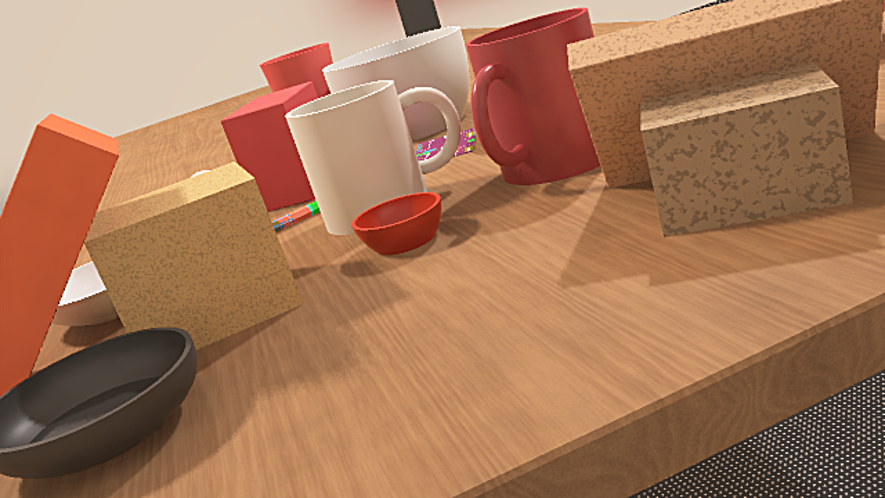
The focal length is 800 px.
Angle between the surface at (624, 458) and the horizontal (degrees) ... 90
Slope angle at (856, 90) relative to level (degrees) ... 58
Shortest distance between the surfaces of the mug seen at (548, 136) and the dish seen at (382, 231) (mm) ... 39
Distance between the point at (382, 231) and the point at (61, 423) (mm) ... 190
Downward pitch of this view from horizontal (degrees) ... 19
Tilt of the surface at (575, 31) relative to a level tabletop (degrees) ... 90
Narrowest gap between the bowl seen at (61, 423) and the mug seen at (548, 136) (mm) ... 207
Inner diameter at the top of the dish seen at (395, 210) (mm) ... 52
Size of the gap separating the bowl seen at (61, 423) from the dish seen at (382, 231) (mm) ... 124
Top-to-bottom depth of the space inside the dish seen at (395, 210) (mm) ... 17
